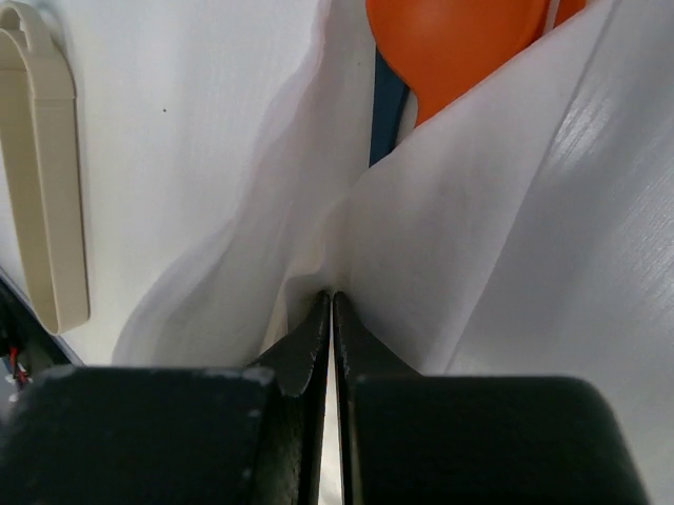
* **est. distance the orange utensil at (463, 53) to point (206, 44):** 3.9 in
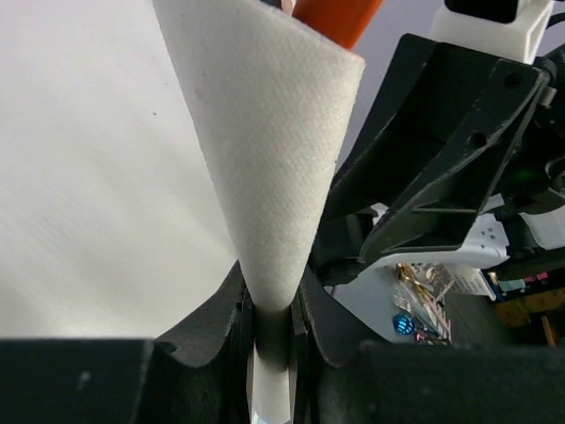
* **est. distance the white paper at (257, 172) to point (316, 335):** 1.3 in
